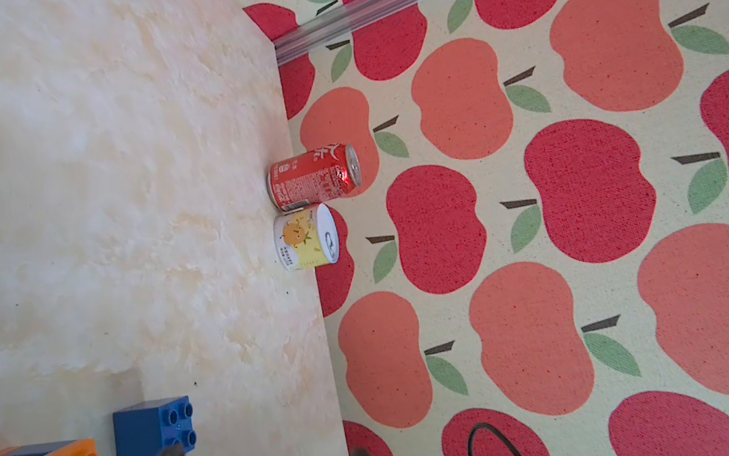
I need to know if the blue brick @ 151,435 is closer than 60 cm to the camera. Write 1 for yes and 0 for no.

1

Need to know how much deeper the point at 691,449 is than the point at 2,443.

It's 44.8 cm deeper.

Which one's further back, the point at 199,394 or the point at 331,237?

It's the point at 331,237.

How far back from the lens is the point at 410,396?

Close to 72.8 cm.

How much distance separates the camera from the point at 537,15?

Close to 75.5 cm.

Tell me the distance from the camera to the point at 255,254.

Approximately 52.4 cm.

